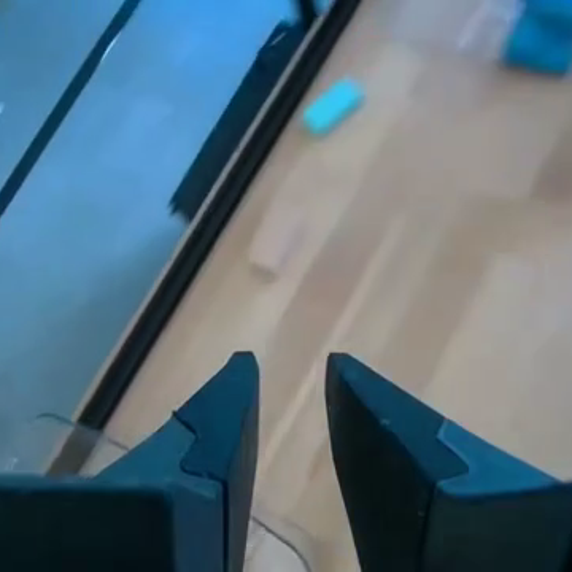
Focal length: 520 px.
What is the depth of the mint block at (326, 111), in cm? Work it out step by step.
True span ~ 6.8 cm
Edges: (307, 129), (358, 84)
Span in the image = sqrt((358 - 307)**2 + (129 - 84)**2) = 68 px
Depth = focal length * true span / span in the image = 520 * 6.8 / 68 = 52.0 cm
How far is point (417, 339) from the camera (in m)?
0.435
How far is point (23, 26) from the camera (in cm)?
180.2
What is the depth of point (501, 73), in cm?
48.7
